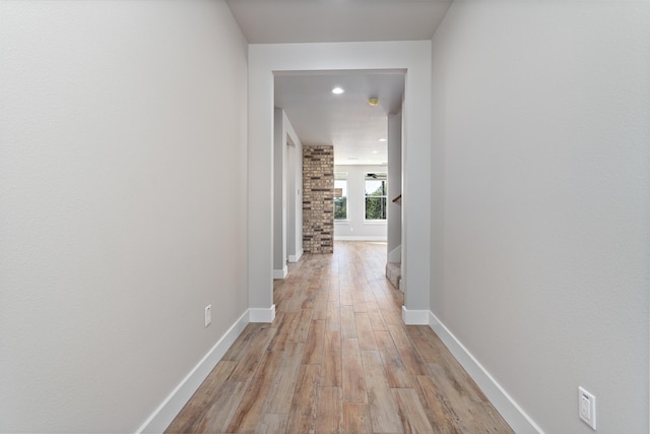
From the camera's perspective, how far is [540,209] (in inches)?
47.5

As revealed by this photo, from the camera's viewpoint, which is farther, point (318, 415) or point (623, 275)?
point (318, 415)

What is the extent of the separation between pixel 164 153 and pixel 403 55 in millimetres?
2168

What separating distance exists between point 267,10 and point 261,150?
3.40 ft

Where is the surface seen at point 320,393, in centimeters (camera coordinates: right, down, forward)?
(-2, 94, 165)

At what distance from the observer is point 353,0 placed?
6.95ft

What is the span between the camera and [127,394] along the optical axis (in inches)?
44.6

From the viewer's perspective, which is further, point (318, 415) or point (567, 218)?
point (318, 415)

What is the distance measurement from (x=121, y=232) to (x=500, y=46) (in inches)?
73.5

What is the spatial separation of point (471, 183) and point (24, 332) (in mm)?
2010

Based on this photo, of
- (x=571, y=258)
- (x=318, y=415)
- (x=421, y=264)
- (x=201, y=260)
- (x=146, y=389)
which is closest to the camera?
(x=571, y=258)

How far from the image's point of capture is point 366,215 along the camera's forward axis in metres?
10.3

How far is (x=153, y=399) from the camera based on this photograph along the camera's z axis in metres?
1.30

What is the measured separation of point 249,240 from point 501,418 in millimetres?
2068

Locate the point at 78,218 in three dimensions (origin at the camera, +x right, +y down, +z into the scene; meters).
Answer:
(-0.74, 0.00, 0.93)

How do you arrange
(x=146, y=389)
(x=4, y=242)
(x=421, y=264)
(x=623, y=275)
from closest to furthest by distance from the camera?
(x=4, y=242)
(x=623, y=275)
(x=146, y=389)
(x=421, y=264)

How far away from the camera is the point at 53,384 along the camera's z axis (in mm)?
852

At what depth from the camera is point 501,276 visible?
1.50m

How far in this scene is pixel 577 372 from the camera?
40.3 inches

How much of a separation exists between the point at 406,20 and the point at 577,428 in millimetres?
2551

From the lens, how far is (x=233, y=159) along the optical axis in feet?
7.60

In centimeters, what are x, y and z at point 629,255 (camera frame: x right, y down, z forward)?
(84, 11, 85)

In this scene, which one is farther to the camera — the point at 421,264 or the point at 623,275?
the point at 421,264
